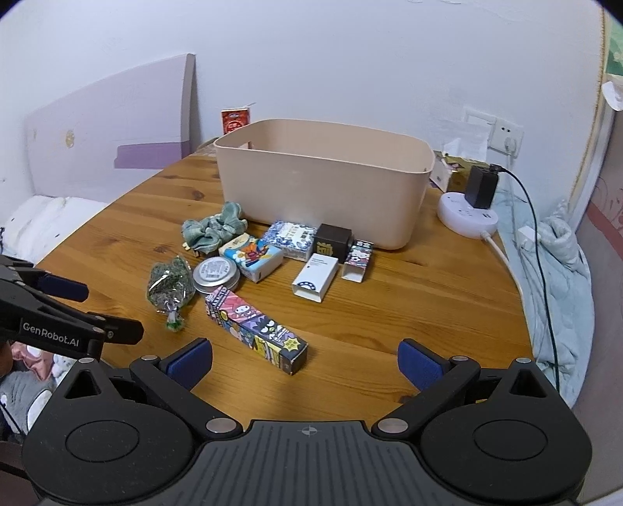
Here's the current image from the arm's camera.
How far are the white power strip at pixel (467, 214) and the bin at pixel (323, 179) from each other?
253 mm
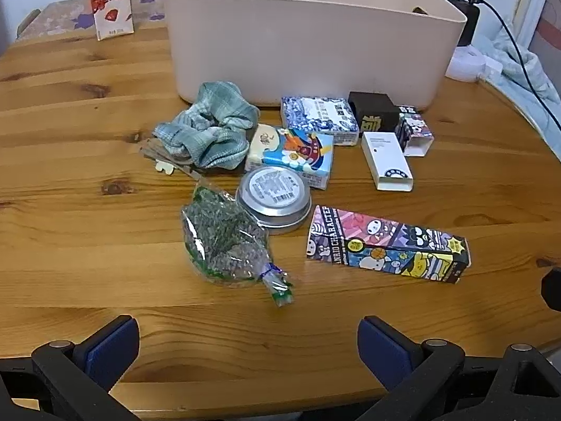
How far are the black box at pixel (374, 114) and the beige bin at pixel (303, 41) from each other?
90 mm
